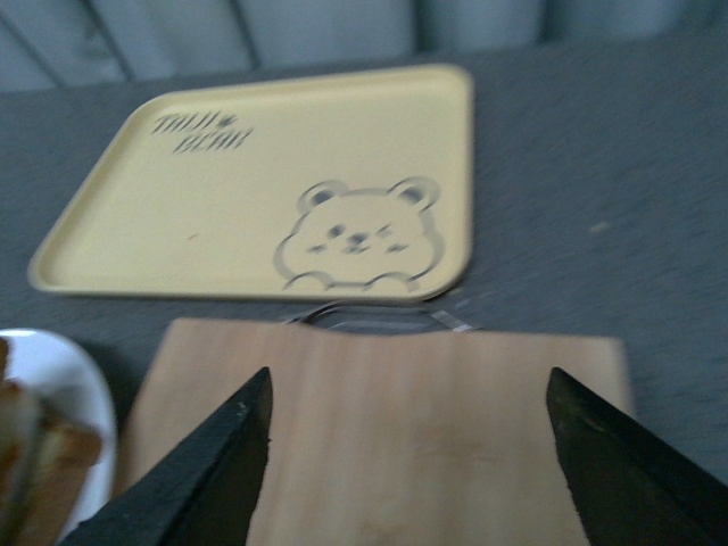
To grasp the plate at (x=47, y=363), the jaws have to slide left.
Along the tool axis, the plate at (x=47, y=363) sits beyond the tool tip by 12 cm.
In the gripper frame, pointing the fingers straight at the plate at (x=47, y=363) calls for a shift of 19 cm to the left and 10 cm down.
